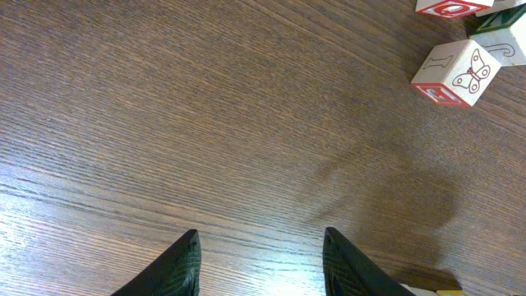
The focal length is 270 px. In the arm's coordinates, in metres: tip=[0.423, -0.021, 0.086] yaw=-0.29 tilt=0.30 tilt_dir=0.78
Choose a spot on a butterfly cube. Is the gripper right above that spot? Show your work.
Butterfly cube: at (459, 69)
Going straight down, the gripper lands at: (242, 170)
Error right in the picture ≈ 0.131 m
Error up in the picture ≈ 0.068 m
Picture right, in the arm's axes = (cos(yaw), sin(yaw)) = (cos(-0.29), sin(-0.29)) = (0.958, -0.286)
Picture up, in the arm's axes = (-sin(yaw), cos(yaw)) = (0.286, 0.958)
Move = error right * picture right + error up * picture up = 0.131 * (0.958, -0.286) + 0.068 * (0.286, 0.958) = (0.145, 0.028) m
New position = tip + move = (0.423, -0.021) + (0.145, 0.028) = (0.568, 0.007) m
Length of the move = sqrt(0.145^2 + 0.028^2) = 0.148 m
Lined up (within 0.02 m)? 0.148 >= 0.02, so no
